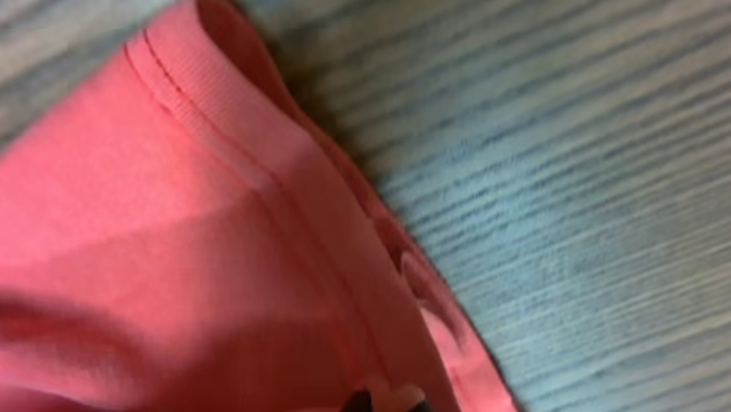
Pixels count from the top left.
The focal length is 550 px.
Prompt: Measure how much further back the surface at (558, 333) is relative to the surface at (116, 167). I need it in centimetres. Tell me briefly.
Response: 4cm farther.

Prompt: Measure how much further back the surface at (578, 276) is relative to the surface at (89, 195). I need it in centimetres. Tell me briefly.
Response: 2cm farther.

Prompt: How far away does the surface at (555, 249) sit from the point where this was shot? I need it in centimetres. Answer in a sentence.
Response: I'd estimate 15cm.

Prompt: Please report the distance between the lens and the surface at (242, 357). I need it in centimetres. Answer in a sentence.
Response: The depth is 15cm.

Prompt: What is the depth value of the surface at (508, 268)? I need it in centimetres. Answer in a sentence.
Response: That's 15cm.

